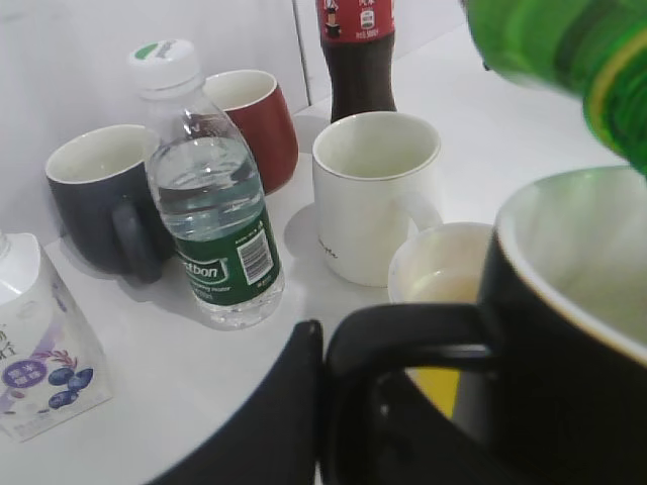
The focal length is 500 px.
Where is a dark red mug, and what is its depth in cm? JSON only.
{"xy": [254, 121], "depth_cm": 39.0}
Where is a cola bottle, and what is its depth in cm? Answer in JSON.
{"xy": [359, 52], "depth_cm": 38.6}
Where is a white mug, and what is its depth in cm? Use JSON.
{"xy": [374, 193], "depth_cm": 28.7}
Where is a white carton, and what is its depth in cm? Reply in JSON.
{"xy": [45, 345], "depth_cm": 25.2}
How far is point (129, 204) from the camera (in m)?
0.322
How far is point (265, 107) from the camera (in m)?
0.392
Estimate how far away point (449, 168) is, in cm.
42.6
